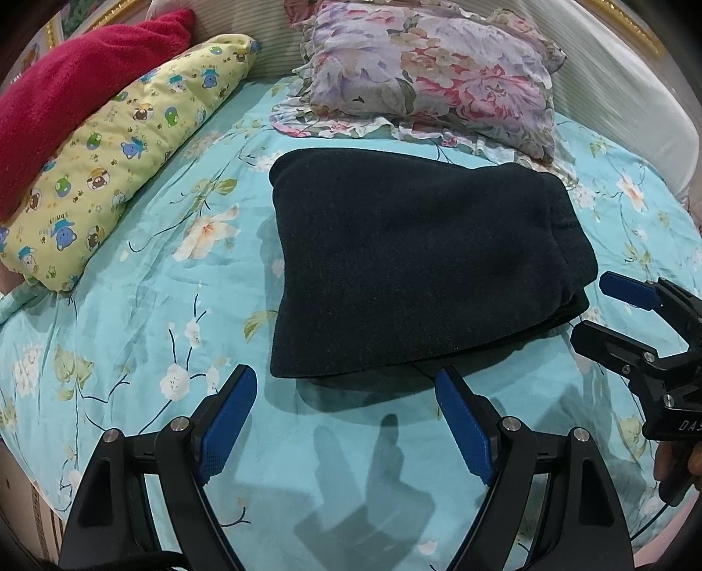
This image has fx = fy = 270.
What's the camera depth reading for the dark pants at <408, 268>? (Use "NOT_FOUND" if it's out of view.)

about 13.6 cm

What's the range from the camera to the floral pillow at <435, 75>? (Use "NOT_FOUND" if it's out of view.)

about 24.7 cm

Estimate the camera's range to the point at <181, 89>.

about 24.8 cm

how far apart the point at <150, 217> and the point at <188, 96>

about 20.3 cm

